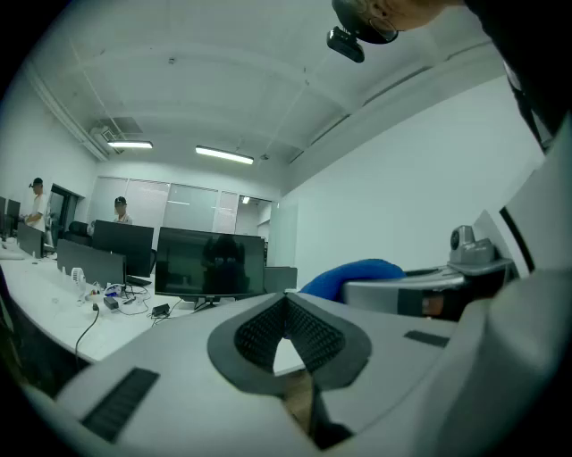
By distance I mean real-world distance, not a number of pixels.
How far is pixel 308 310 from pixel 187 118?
3557 mm

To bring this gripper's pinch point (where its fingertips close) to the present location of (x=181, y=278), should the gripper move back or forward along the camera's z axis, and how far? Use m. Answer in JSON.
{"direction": "forward", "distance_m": 0.474}

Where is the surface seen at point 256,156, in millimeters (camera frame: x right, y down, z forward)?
(-781, -1936, 3384)

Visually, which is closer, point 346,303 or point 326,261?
point 346,303

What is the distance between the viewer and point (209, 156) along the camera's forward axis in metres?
2.951

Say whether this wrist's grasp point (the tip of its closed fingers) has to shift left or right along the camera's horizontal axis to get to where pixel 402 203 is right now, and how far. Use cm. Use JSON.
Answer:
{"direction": "right", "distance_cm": 112.8}

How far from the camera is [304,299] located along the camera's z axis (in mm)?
95

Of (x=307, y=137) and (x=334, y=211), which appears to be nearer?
(x=334, y=211)

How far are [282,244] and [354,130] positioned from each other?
270.4cm

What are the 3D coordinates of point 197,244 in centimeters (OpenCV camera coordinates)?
(-48.3, 9.3, 66.3)

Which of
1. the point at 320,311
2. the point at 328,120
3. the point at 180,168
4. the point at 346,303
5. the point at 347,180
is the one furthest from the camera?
the point at 180,168

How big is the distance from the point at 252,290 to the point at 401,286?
806mm

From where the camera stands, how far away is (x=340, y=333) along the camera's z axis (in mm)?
53

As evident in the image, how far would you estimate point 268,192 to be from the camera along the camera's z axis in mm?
3572

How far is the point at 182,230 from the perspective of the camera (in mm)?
638

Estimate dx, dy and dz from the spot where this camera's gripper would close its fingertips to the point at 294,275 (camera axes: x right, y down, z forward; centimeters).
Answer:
(6.2, 32.5, 90.8)

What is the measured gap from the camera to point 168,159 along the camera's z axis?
2.495 meters

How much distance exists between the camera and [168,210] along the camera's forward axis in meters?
2.497

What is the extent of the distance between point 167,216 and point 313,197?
3208 millimetres

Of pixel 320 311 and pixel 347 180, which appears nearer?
pixel 320 311

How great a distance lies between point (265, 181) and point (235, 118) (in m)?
1.734

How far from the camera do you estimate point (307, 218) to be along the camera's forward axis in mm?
2519

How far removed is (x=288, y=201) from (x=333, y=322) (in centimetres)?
335.0

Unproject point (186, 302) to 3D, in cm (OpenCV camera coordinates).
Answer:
(-64.4, 48.7, 69.0)

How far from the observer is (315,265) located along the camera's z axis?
207.9 centimetres

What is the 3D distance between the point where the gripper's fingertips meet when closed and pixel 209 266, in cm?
72.1

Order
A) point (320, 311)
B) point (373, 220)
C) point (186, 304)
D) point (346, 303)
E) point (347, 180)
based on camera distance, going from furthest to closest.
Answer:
point (347, 180) → point (373, 220) → point (186, 304) → point (346, 303) → point (320, 311)
